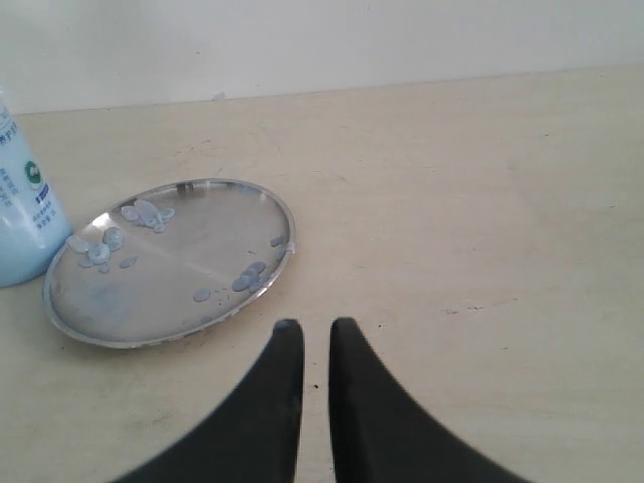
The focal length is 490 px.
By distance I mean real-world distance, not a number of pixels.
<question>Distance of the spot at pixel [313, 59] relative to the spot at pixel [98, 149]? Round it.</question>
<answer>29 cm.</answer>
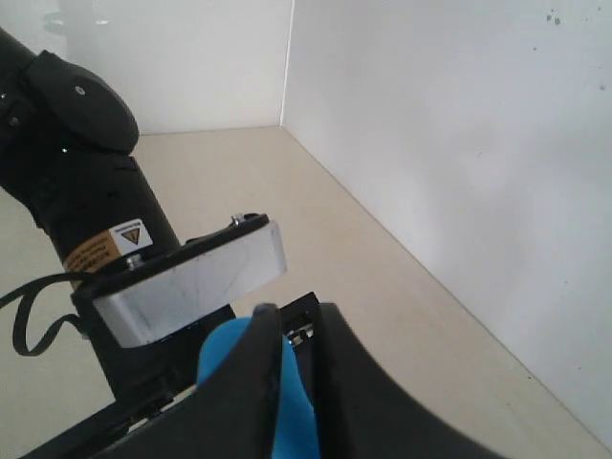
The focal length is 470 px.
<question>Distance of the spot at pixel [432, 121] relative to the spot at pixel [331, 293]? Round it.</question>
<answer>24 cm.</answer>
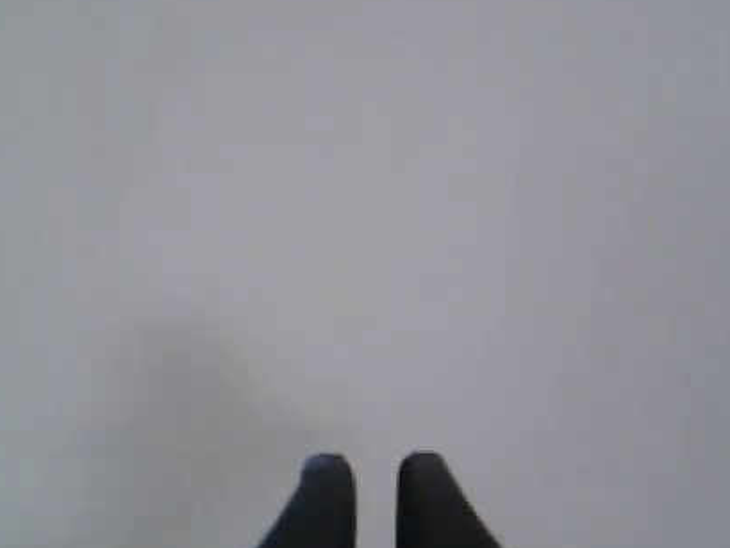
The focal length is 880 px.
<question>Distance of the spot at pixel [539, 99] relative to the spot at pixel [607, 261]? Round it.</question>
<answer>10 cm.</answer>
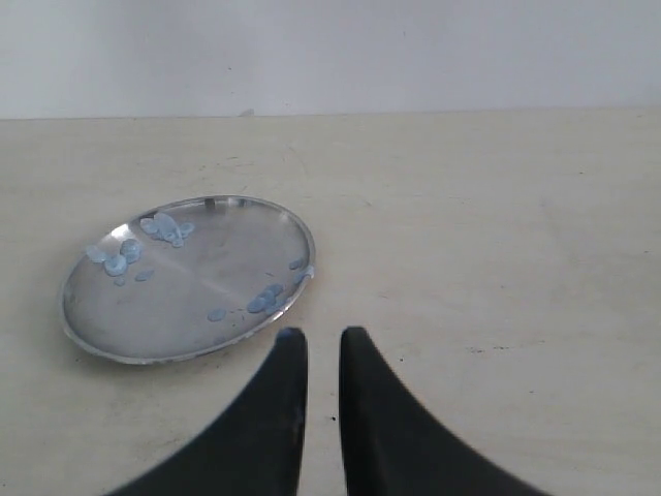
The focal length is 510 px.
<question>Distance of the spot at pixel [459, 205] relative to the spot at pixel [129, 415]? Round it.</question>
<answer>32 cm.</answer>
